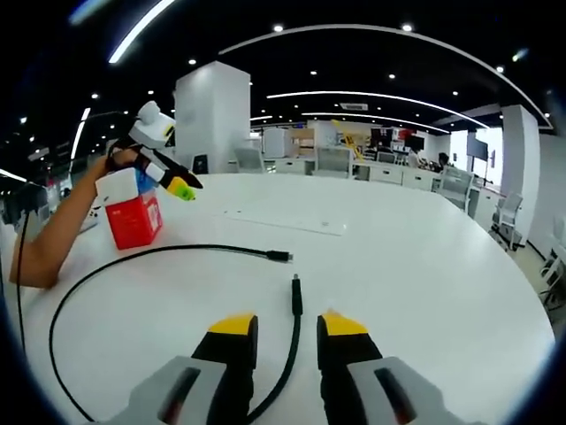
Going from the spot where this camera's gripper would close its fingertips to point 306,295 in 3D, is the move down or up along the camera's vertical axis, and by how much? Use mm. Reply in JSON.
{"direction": "down", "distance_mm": 20}

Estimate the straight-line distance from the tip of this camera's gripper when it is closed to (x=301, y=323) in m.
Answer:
0.043

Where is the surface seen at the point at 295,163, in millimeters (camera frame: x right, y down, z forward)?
(129, -737, 2190)

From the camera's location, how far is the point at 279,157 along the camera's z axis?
7.188 feet

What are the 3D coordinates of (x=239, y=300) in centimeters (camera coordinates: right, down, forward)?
(-4.8, 8.0, 18.0)

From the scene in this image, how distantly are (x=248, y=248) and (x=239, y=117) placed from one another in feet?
10.829

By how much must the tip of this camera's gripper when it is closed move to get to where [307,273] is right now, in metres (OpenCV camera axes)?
(0.016, 0.005, 0.095)

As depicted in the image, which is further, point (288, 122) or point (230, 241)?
point (288, 122)

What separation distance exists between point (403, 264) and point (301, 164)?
210.9 cm

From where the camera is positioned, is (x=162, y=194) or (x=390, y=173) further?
(x=390, y=173)

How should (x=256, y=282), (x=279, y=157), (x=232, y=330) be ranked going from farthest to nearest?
(x=279, y=157) → (x=256, y=282) → (x=232, y=330)

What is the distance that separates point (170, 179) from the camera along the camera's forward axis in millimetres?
255

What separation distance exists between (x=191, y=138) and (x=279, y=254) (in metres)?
3.253

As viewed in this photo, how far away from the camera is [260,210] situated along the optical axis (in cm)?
43.6

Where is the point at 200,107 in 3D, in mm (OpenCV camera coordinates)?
(-1402, -1923, 2418)

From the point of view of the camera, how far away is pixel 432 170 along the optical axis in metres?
2.713

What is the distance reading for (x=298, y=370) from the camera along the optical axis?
0.358 ft

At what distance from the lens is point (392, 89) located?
309.4 cm

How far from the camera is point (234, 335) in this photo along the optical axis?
0.257ft

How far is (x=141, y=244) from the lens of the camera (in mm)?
277

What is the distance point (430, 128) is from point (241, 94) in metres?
5.437

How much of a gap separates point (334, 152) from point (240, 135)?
6.023 ft

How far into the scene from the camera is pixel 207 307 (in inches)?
6.57

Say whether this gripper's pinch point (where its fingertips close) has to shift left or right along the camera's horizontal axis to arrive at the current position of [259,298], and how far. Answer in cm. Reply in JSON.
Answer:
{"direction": "left", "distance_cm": 3.8}

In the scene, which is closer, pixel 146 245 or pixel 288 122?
pixel 146 245

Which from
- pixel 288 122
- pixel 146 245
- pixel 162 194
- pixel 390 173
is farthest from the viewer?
pixel 288 122

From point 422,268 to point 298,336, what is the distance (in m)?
0.203
